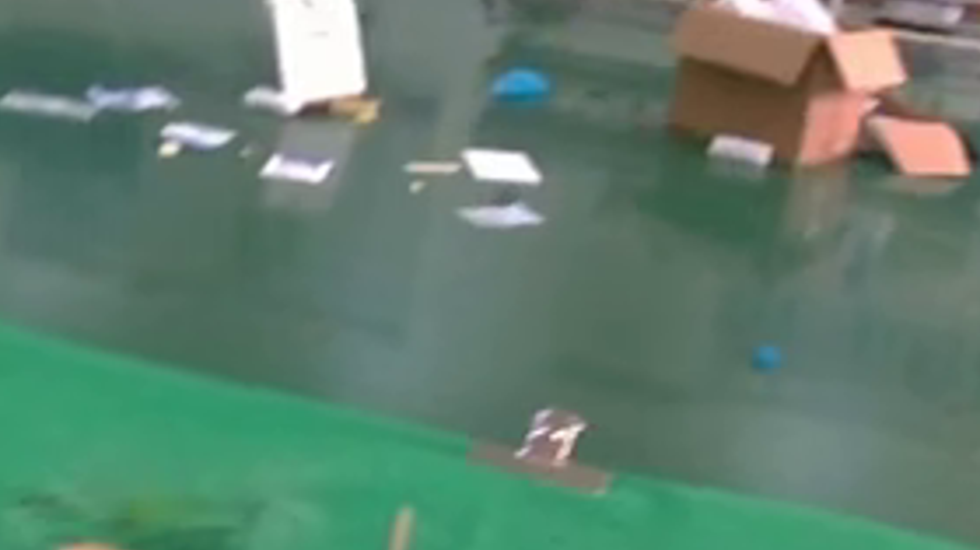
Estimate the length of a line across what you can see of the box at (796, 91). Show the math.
Physical size ≈ 60.6 cm
Edge pixels: (677, 71), (873, 105)
Size in the image = √((873 - 677)² + (105 - 71)²) = 199 px
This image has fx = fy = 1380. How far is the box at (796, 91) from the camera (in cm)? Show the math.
Depth = focal length · physical size / size in the image = 1380 · 60.6 / 199 = 420.2 cm
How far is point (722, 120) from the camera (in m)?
4.197
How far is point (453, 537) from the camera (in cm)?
64.0
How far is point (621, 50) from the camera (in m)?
5.271
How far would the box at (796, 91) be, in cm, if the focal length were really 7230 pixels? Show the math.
Depth = focal length · physical size / size in the image = 7230 · 60.6 / 199 = 2201.7 cm
